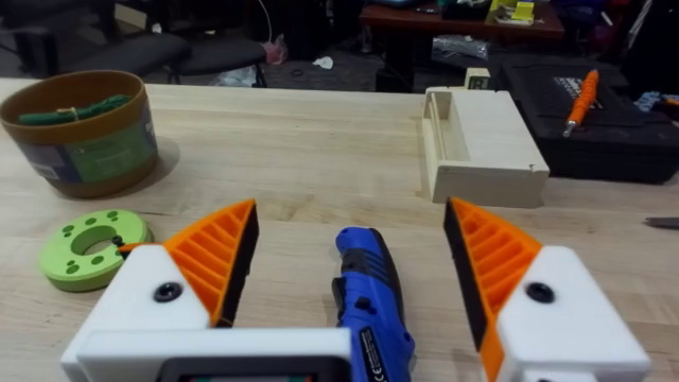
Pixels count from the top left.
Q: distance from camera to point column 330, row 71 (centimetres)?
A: Estimated at 294.7 cm.
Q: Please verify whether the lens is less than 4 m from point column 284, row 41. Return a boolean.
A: true
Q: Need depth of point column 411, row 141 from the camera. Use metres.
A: Roughly 0.528 m.
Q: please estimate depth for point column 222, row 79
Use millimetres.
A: Close to 2732 mm.
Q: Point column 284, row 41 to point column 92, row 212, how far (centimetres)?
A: About 293.5 cm.
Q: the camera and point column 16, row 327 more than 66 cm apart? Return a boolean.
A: false
